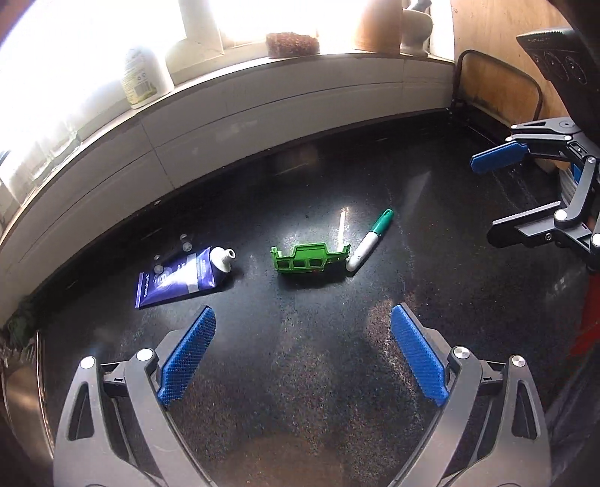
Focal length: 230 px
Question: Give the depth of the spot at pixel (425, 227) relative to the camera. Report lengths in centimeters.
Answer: 26.6 centimeters.

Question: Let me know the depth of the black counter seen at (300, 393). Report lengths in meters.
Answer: 0.171 meters.

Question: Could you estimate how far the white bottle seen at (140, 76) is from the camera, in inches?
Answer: 7.0 inches.

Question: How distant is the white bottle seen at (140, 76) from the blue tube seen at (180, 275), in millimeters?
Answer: 263 millimeters.

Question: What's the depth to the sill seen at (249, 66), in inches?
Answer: 9.3 inches.

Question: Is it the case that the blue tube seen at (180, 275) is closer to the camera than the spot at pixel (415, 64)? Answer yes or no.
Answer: Yes.

